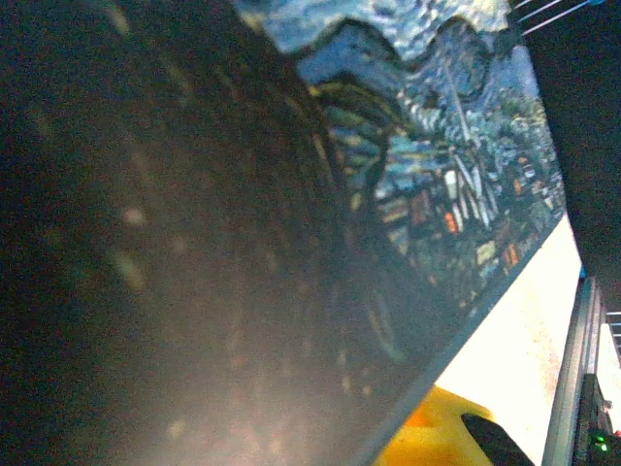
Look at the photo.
Query: Check whether the distance from the camera to the spot at pixel (548, 68) is below 30 cm. True or false?
Result: false
Query: How much is the distance from the spot at pixel (464, 380) to the spot at pixel (520, 407) (centimeters)? Digits only.
Result: 8.6
Query: How far is the spot at pixel (450, 373) from where the picture was taken (centimeters)? Digits only.
Result: 19.2
Query: I'd like the distance from the camera to the spot at pixel (558, 452). Report lengths in centimeters. Digits only.
Result: 28.2
Query: Does the spot at pixel (464, 380) or the spot at pixel (575, 166) sit farther from the camera?
Result: spot at pixel (575, 166)
Query: What's the straight distance from the spot at pixel (548, 68) over to the spot at pixel (575, 166) (centimeters)? Digits only.
Result: 14.2
Query: Estimate the real-world distance between the spot at pixel (558, 452) and the spot at pixel (450, 373). Report lengths in centimeters. Digits only.
Result: 17.4
